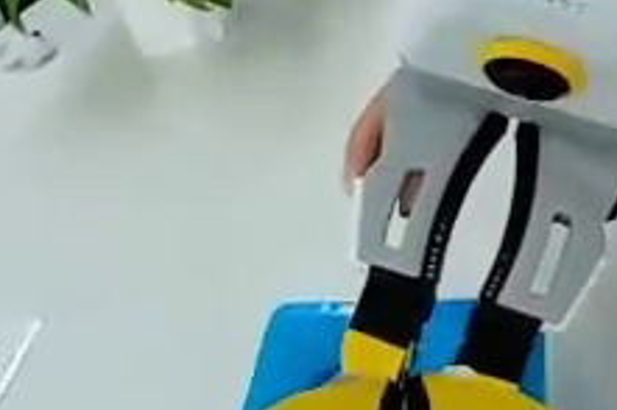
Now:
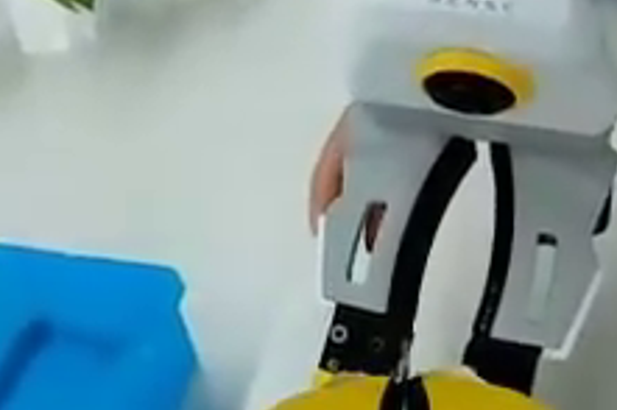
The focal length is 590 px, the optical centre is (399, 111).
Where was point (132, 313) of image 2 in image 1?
hidden
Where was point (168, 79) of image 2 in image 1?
[335, 75]
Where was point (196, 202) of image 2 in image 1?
hidden
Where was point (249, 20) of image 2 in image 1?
[388, 3]
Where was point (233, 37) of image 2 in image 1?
[381, 23]
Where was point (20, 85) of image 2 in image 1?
[147, 91]
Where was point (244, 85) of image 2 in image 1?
hidden
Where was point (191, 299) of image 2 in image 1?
hidden
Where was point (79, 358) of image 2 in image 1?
hidden
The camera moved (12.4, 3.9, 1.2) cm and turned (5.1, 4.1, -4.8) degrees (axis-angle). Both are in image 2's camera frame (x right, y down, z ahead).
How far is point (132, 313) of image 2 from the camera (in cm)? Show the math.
Same point in image 1: hidden, so can't triangulate
Estimated depth ≈ 24.0 cm
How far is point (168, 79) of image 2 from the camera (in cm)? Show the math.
Same point in image 1: (335, 75)
Lens distortion: too large to triangulate
Estimated depth ≈ 54.0 cm
